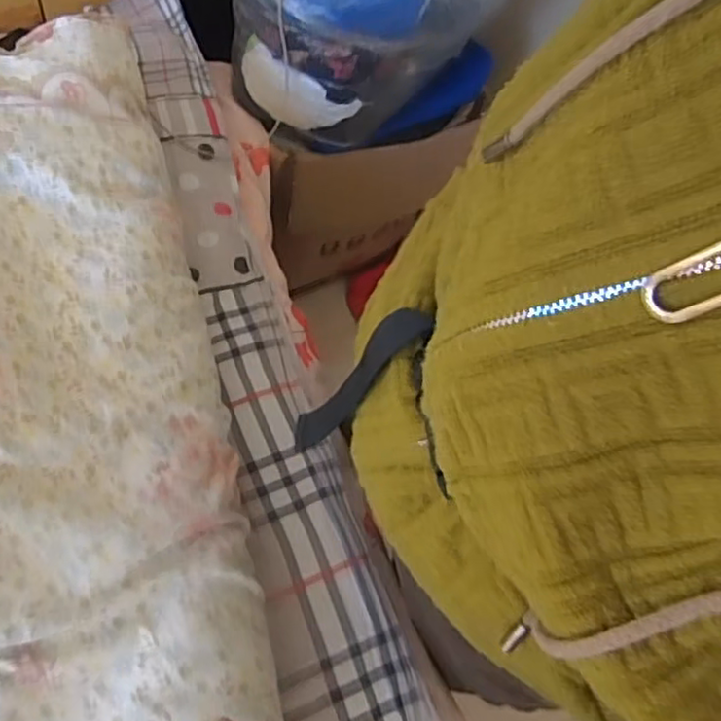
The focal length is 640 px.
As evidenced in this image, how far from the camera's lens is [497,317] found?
24.8 cm

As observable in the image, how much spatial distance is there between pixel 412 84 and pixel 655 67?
0.84 meters

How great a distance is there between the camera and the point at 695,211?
20.5 centimetres

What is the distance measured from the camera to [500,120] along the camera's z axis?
28.6 centimetres

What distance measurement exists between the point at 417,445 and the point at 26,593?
0.38 meters

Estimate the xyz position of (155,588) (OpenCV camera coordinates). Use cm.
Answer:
(-18.7, 20.2, 57.4)

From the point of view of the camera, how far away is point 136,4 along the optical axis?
92.9 centimetres

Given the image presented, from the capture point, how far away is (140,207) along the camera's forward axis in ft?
2.17

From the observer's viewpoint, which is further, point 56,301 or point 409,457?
point 56,301

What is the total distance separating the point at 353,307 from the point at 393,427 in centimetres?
113.7

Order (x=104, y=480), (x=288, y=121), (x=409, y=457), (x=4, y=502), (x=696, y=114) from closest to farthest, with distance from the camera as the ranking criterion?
1. (x=696, y=114)
2. (x=409, y=457)
3. (x=4, y=502)
4. (x=104, y=480)
5. (x=288, y=121)

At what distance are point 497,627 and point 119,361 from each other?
41.1 cm

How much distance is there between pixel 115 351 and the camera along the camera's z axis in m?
0.61

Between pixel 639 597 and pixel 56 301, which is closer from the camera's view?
pixel 639 597

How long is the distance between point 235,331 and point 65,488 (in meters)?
0.30

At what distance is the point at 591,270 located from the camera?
0.745ft

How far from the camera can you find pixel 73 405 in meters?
0.56

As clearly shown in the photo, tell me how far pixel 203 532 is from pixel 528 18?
1071 mm

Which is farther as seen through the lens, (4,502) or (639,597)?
(4,502)

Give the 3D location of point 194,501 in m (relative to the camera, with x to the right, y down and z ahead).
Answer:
(-0.161, 0.132, 0.608)

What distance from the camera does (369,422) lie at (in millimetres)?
417

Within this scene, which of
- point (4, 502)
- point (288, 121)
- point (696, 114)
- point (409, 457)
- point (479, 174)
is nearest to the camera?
point (696, 114)

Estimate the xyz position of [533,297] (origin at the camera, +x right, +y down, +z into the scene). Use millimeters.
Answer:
(58, -23, 239)
